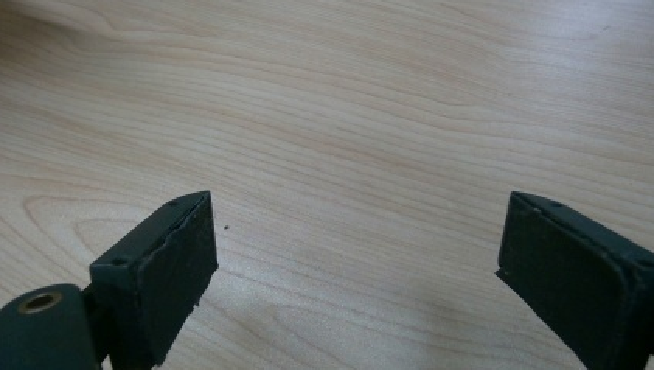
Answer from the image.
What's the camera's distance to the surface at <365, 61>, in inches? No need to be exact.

Roughly 8 inches

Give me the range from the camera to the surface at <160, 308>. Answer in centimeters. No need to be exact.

Roughly 6 centimeters

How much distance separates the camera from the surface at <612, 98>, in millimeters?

Roughly 178 millimeters

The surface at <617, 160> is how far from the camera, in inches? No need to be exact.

Roughly 6 inches

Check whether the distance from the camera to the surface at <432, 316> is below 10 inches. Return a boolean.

True

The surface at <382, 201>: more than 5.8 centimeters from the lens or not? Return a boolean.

True

